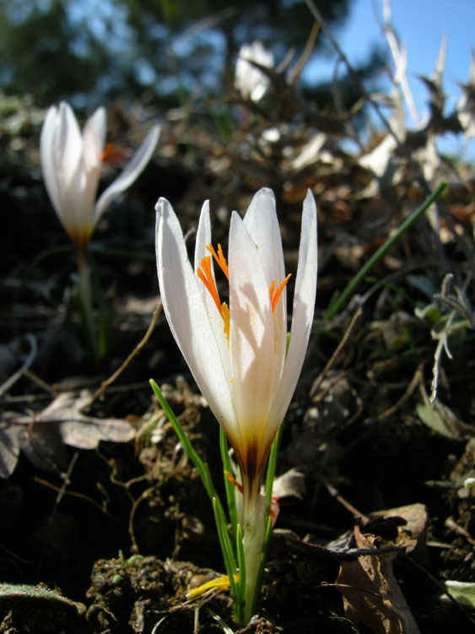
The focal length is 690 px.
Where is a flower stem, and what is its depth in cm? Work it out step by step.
Position in the image: (252, 547)
Opposite edges: (247, 621), (257, 490)
Size in the image = sqrt((257 - 247)**2 + (621 - 490)**2) = 131 px
True size ~ 2.4 cm
Depth = focal length * true size / size in the image = 690 * 2.4 / 131 = 12.6 cm
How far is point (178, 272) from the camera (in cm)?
11.3
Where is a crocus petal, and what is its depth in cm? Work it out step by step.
Position in the image: (191, 318)
Opposite edges: (159, 200), (229, 436)
Size in the image = sqrt((229 - 159)**2 + (436 - 200)**2) = 246 px
True size ~ 4.1 cm
Depth = focal length * true size / size in the image = 690 * 4.1 / 246 = 11.5 cm
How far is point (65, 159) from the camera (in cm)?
18.7
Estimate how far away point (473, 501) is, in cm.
14.3
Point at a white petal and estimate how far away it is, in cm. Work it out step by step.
Position in the image: (299, 311)
Opposite edges: (277, 425), (310, 192)
Size in the image = sqrt((310 - 277)**2 + (425 - 192)**2) = 235 px
True size ~ 3.9 cm
Depth = focal length * true size / size in the image = 690 * 3.9 / 235 = 11.5 cm
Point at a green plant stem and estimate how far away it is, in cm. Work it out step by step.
Position in the image: (382, 253)
Opposite edges: (325, 319), (445, 182)
Size in the image = sqrt((445 - 325)**2 + (319 - 182)**2) = 182 px
True size ~ 4.2 cm
Depth = focal length * true size / size in the image = 690 * 4.2 / 182 = 15.9 cm
